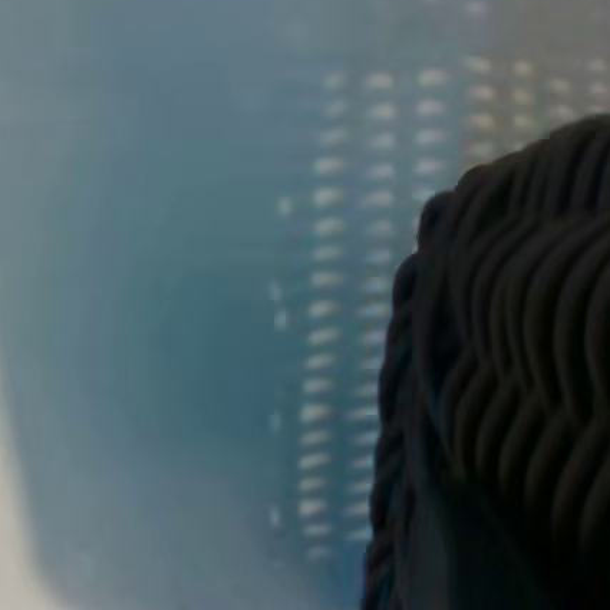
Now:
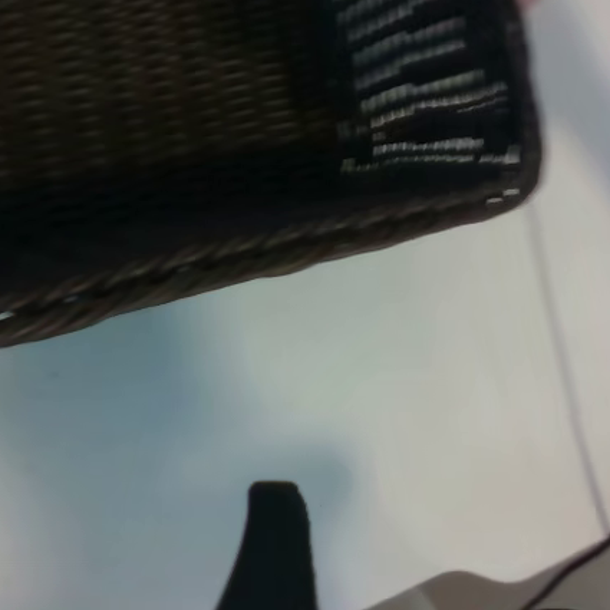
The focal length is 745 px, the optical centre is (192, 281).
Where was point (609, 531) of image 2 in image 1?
out of view
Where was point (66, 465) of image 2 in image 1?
out of view
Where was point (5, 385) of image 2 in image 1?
out of view
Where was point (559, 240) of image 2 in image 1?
out of view
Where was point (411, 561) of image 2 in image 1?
out of view
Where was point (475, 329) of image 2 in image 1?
out of view
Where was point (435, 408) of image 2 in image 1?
out of view
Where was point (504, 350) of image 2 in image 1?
out of view
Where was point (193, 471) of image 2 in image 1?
out of view
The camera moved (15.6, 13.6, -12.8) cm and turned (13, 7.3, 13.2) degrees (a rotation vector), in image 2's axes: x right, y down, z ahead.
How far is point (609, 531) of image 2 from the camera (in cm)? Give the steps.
Match in image 1: out of view, so can't triangulate
Depth by eye ~ 55.2 cm
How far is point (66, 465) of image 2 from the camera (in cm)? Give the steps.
Match in image 1: out of view, so can't triangulate
Depth by eye ~ 34.9 cm
